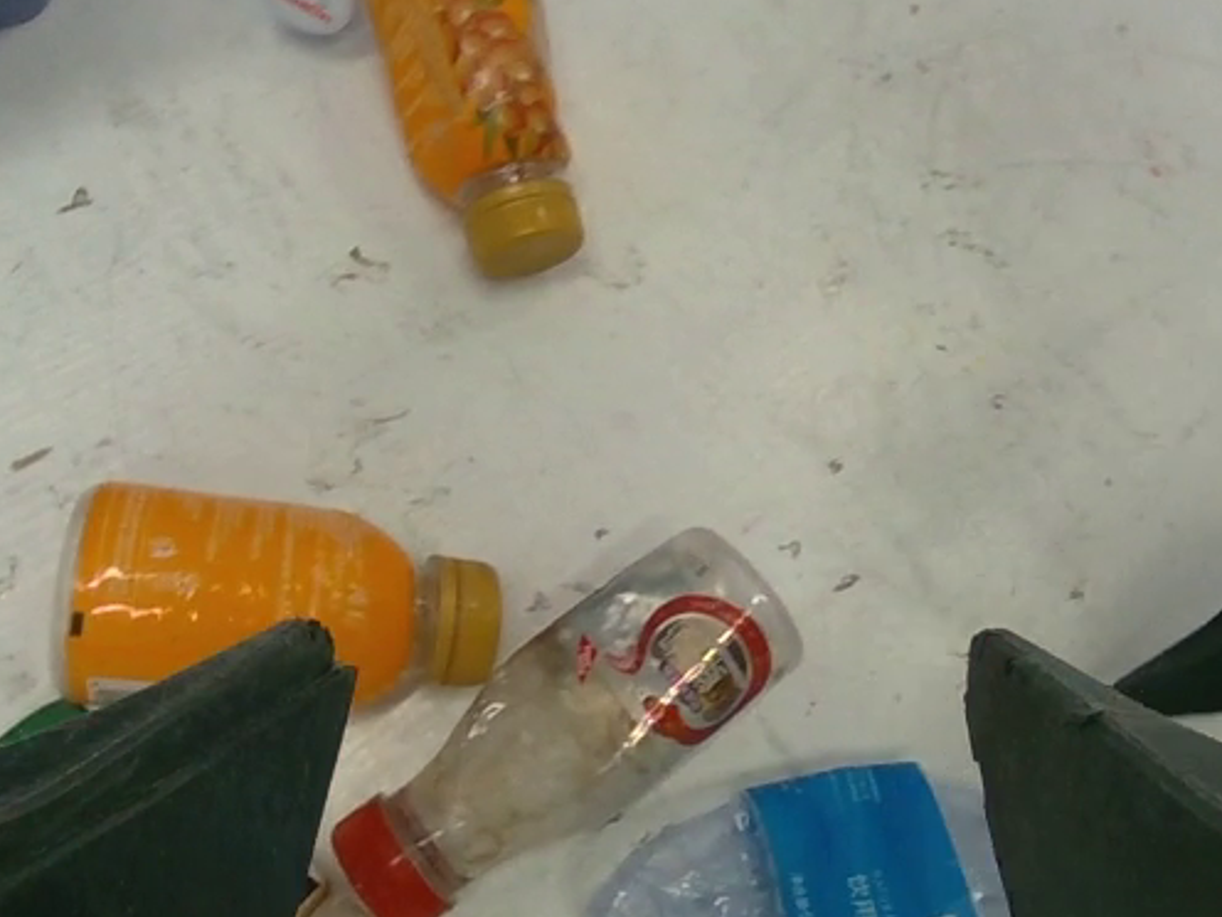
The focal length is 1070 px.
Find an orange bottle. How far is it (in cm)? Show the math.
Location: (193, 568)
Edges: (60, 595), (498, 595)
Apparent span = 498 - 60 = 438 px
True span ≈ 11.6 cm
Distance = focal length × true span / apparent span = 1070 × 11.6 / 438 = 28.3 cm
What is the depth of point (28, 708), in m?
0.320
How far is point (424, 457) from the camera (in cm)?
36.8
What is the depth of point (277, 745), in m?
0.126
